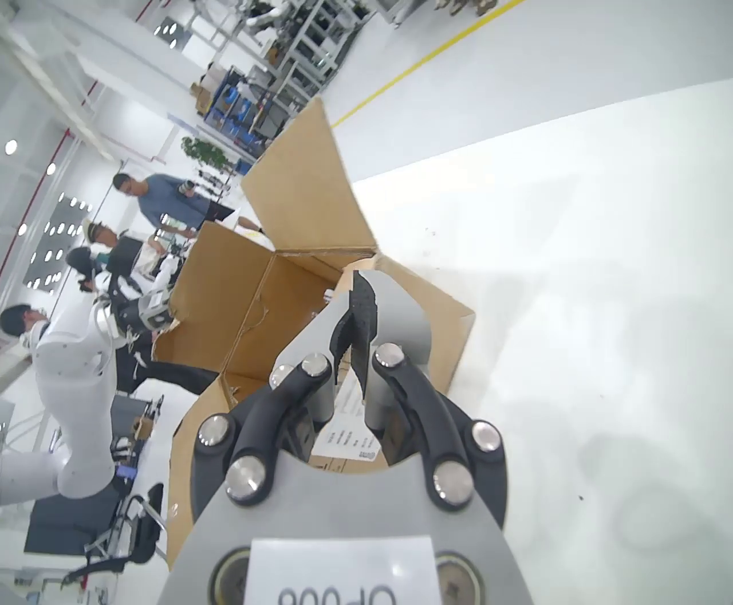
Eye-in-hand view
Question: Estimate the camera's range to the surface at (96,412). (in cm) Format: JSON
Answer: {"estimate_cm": 44.5}

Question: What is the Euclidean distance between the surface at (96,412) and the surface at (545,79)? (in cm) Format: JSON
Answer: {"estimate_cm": 183.9}

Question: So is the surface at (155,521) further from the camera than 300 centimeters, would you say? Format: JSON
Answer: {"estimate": false}

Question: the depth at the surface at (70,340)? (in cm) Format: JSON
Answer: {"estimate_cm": 38.9}

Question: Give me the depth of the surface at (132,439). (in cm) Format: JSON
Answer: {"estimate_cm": 380.6}

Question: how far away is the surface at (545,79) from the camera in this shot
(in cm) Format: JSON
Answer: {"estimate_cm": 111.6}

